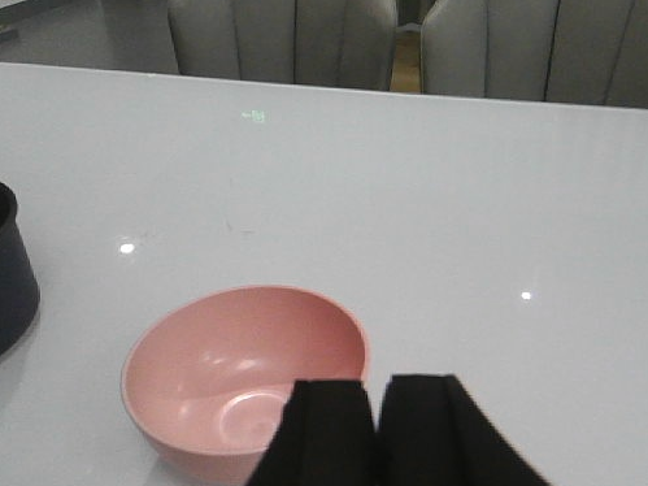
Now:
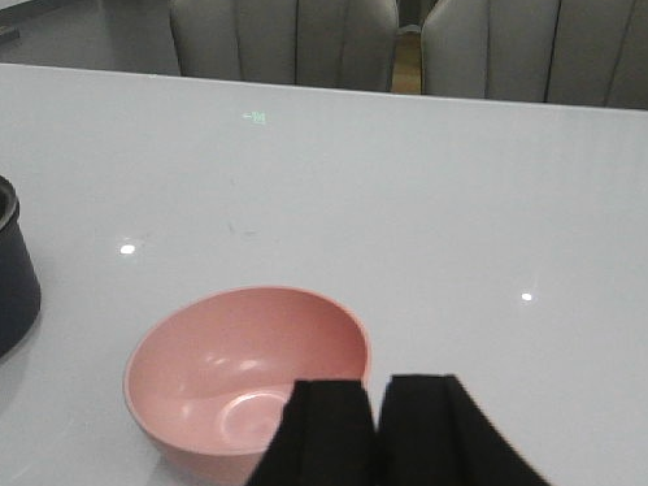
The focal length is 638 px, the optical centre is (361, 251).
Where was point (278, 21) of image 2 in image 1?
[277, 20]
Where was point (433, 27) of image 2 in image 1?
[431, 26]
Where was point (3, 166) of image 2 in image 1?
[2, 165]
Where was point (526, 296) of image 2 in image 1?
[526, 295]
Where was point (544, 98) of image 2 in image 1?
[543, 96]
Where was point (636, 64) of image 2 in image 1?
[636, 62]
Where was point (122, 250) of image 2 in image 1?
[121, 249]
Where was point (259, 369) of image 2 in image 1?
[257, 369]
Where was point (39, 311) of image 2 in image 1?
[37, 311]
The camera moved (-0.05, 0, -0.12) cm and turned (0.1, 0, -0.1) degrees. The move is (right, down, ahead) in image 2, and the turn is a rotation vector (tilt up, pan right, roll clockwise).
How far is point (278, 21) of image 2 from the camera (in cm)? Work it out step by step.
Match in image 1: (277, 20)
Lens distortion: small
With the camera's turn undone = (277, 20) rotated by (-0.1, 0, 0.1) degrees = (277, 21)
Disparity in x = 277 − 278 = -1 px, too small to triangulate
Depth ≈ 129.7 cm
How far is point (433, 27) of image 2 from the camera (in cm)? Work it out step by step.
Match in image 1: (431, 26)
Lens distortion: small
With the camera's turn undone = (431, 26) rotated by (-0.1, 0, 0.1) degrees = (431, 27)
Disparity in x = 431 − 433 = -2 px, too small to triangulate
Depth ≈ 111.6 cm
